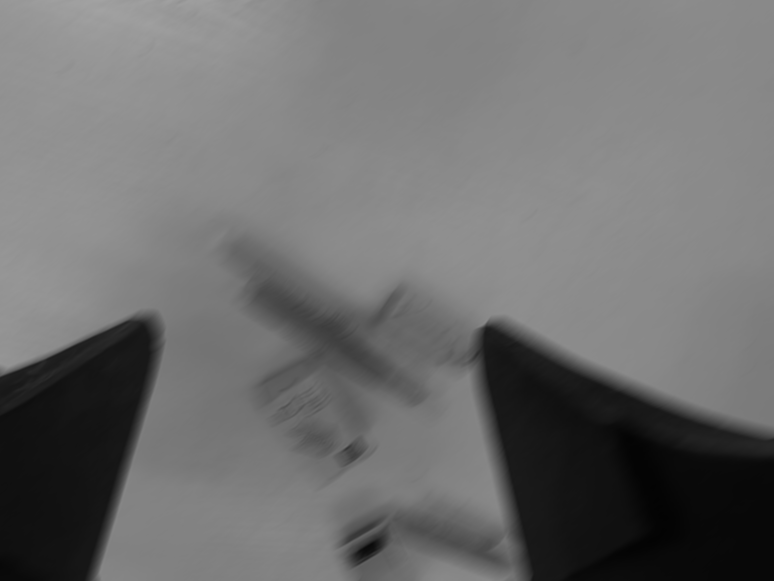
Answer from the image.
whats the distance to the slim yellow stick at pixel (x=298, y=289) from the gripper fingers around 84 millimetres
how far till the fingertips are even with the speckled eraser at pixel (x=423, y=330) around 54 millimetres
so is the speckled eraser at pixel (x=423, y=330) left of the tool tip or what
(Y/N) N
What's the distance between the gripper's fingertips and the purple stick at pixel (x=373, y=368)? around 106 millimetres
